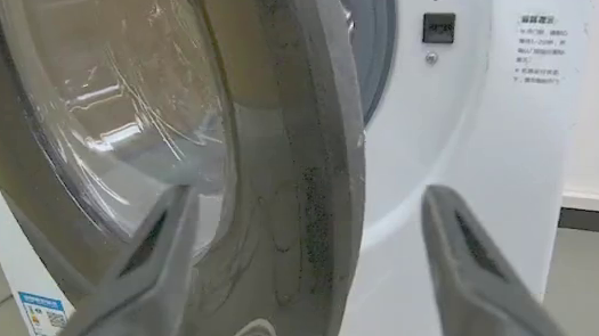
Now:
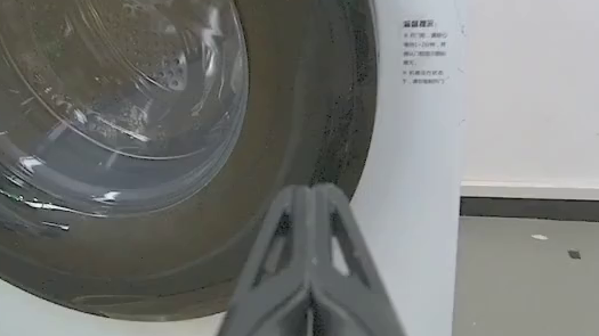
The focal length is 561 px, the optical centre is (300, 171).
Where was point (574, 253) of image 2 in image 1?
out of view
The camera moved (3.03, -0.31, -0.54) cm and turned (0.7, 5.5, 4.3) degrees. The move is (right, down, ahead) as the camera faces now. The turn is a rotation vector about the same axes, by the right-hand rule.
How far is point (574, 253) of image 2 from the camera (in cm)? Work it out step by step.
In image 1: out of view, so can't triangulate
Estimated depth ≈ 91.8 cm
